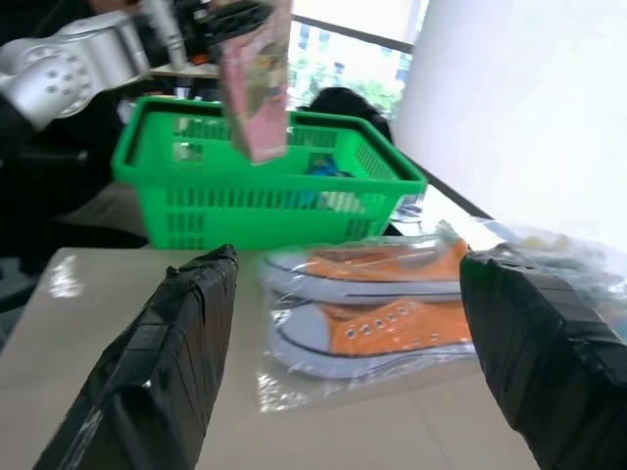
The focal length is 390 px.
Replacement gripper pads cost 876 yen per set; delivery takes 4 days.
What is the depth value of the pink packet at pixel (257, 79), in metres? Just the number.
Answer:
0.39
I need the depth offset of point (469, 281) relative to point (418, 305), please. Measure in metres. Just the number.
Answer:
-0.28
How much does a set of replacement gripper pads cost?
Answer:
876 yen
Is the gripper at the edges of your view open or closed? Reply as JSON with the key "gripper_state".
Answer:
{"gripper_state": "open"}
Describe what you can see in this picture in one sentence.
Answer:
A pair of orange shoes in a clear plastic bag lies on a table between two black gripper fingers, with a green plastic basket behind it and another robot arm holding a pink package above the basket.
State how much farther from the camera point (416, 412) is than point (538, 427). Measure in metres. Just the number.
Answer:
0.27
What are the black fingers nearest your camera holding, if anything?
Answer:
Nothing
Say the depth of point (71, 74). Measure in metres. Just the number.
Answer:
0.30
